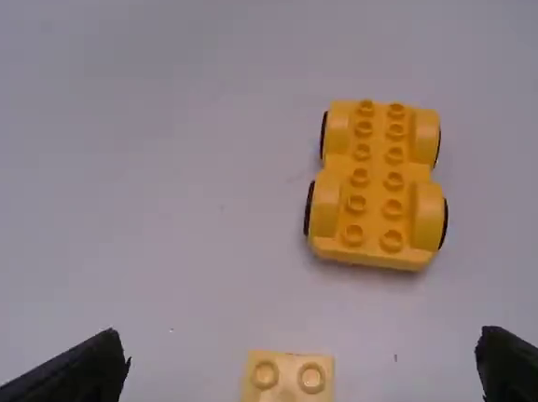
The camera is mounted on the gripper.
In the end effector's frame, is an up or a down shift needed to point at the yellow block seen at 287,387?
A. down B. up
A
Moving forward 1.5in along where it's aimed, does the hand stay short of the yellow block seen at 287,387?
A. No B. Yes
A
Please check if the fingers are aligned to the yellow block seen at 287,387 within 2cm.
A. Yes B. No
B
